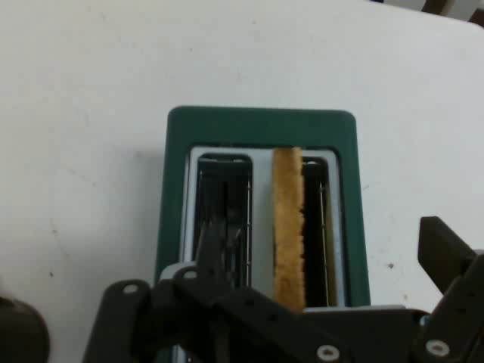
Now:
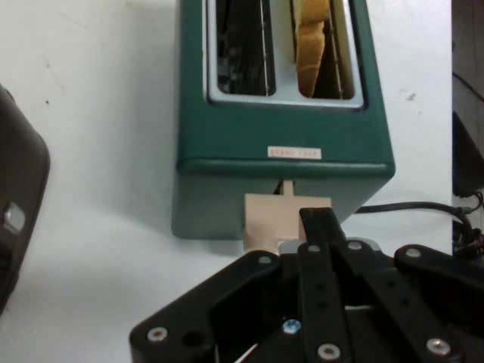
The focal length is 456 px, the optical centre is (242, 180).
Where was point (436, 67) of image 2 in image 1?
[469, 213]
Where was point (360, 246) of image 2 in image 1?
on the gripper
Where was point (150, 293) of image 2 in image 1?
out of view
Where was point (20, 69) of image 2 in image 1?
[27, 236]
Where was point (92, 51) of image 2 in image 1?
[98, 212]
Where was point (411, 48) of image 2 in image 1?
[439, 191]
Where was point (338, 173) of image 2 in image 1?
out of view
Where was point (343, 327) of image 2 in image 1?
on the gripper
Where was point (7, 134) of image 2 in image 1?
out of view
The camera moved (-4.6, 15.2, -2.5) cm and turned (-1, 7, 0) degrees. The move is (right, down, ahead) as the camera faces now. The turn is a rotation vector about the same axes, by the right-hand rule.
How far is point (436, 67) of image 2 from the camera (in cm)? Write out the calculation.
Same point in image 1: (469, 213)
Lens distortion: small
Corrected for the turn = (469, 213) rotated by (1, -7, 0) degrees = (403, 204)
Shift in y = 204 - 67 = 137 px
Pixels from centre = 204 - 180 = 24 px
Depth = (focal length · move down - pixels from centre · move ahead) / shift = (456 · 15.2 - 24 · (-2.5)) / 137 = (6931.2 - (-60)) / 137 = 6991.2 / 137 = 51.0 cm
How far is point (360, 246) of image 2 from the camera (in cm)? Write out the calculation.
Same point in image 1: it moves with the camera, so can't triangulate
Depth ≈ 15.0 cm
